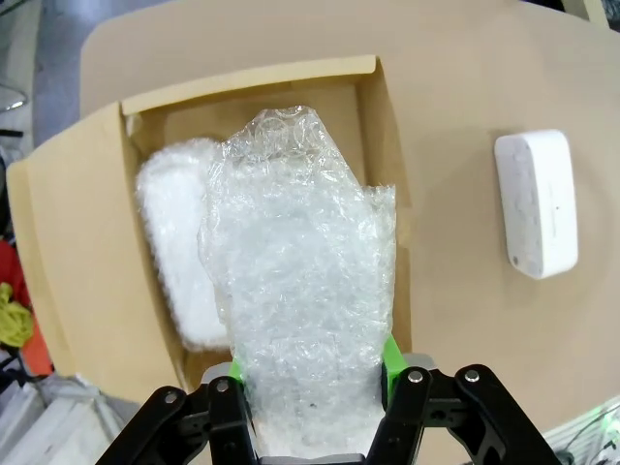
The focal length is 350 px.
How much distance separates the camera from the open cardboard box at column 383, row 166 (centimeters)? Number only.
26.0

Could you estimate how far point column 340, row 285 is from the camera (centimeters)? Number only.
10.5

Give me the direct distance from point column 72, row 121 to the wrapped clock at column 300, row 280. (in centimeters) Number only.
144.3

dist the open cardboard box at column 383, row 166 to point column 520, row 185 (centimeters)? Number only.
13.8

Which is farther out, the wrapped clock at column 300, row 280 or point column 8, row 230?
point column 8, row 230

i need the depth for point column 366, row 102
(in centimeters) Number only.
27.3

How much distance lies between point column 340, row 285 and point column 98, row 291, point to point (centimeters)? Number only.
23.1

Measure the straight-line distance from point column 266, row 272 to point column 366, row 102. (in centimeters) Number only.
21.8

